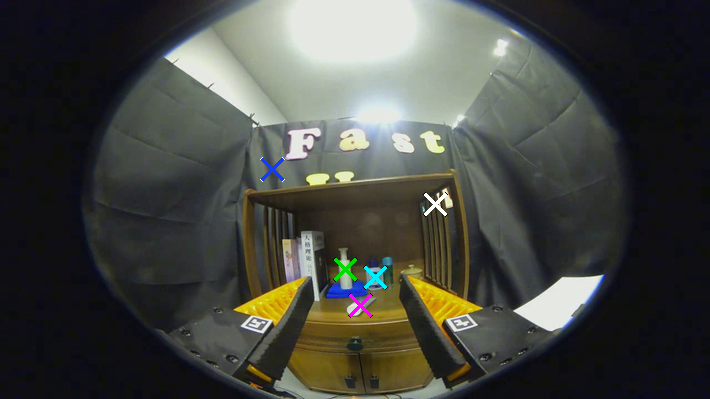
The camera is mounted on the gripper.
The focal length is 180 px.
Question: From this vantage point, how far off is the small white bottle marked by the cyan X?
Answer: 59.7 cm

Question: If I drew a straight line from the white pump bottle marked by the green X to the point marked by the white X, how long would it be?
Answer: 40.3 cm

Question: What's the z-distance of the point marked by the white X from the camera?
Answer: 56.7 cm

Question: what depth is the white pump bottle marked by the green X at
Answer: 61.1 cm

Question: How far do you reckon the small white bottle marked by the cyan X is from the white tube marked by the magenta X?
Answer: 20.0 cm

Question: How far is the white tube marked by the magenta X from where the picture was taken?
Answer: 40.5 cm

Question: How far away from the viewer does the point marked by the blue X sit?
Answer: 126.5 cm

